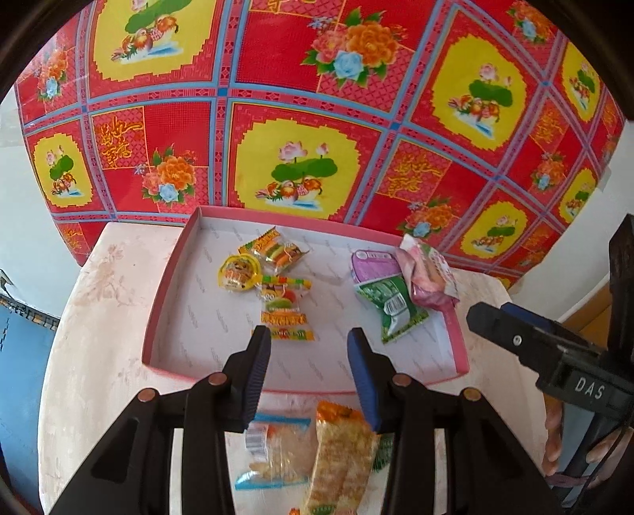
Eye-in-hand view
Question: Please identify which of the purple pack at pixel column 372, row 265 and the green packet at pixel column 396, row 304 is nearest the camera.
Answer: The green packet.

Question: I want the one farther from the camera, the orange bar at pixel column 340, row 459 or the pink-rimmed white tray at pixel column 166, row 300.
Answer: The pink-rimmed white tray.

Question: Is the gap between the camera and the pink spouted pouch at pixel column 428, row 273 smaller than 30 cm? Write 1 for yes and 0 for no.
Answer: 1

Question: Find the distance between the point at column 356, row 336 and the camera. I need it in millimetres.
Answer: Approximately 108 mm.

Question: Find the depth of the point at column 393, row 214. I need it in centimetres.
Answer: Approximately 25.6 cm.

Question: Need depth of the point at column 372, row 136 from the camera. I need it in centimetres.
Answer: Approximately 18.3 cm.

